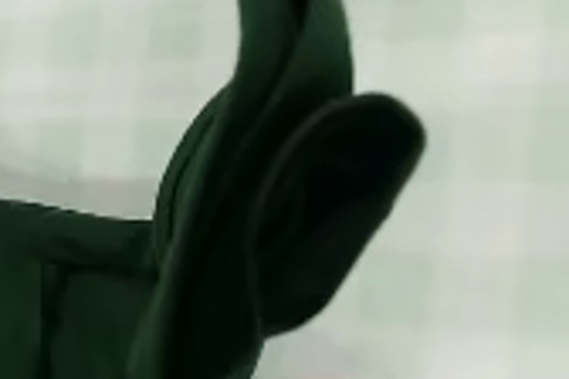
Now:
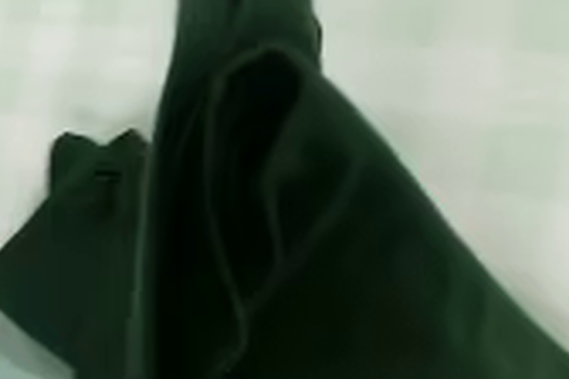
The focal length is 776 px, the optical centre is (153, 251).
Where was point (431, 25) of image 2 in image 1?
[183, 40]
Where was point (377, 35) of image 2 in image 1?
[141, 55]
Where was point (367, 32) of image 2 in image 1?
[133, 54]
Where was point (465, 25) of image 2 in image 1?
[210, 36]
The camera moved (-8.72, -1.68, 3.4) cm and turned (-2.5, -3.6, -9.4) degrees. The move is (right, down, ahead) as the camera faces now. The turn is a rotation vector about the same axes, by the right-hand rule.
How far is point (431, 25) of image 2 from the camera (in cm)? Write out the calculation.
Match in image 1: (183, 40)
Lens distortion: small
With the camera's turn undone = (183, 40) rotated by (2.5, 3.6, 9.4) degrees = (270, 14)
Disparity in x = 270 - 431 = -161 px
Pixels from centre = 270 - 153 = 117 px
Depth = (focal length * move right - pixels from centre * move ahead) / disparity = (776 * (-8.72) - 117 * 3.4) / (-161) = (-6766.72 - 397.8) / (-161) = -7164.52 / (-161) = 44.5 cm
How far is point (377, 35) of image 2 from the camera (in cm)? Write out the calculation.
Match in image 1: (141, 55)
Lens distortion: small
With the camera's turn undone = (141, 55) rotated by (2.5, 3.6, 9.4) degrees = (225, 23)
Disparity in x = 225 - 377 = -152 px
Pixels from centre = 225 - 153 = 72 px
Depth = (focal length * move right - pixels from centre * move ahead) / disparity = (776 * (-8.72) - 72 * 3.4) / (-152) = (-6766.72 - 244.8) / (-152) = -7011.52 / (-152) = 46.1 cm
